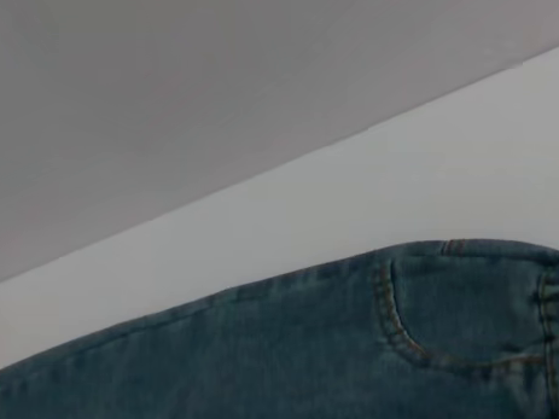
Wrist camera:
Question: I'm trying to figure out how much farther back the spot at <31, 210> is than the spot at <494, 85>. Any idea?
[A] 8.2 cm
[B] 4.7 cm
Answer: A

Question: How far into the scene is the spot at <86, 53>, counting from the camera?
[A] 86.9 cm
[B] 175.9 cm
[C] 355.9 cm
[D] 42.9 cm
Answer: D

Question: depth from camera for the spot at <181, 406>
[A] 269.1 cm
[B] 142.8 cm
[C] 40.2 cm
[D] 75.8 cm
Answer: C

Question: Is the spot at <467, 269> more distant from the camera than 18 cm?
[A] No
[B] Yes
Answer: B

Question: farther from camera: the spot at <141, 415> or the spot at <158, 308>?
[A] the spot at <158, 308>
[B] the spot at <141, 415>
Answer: A

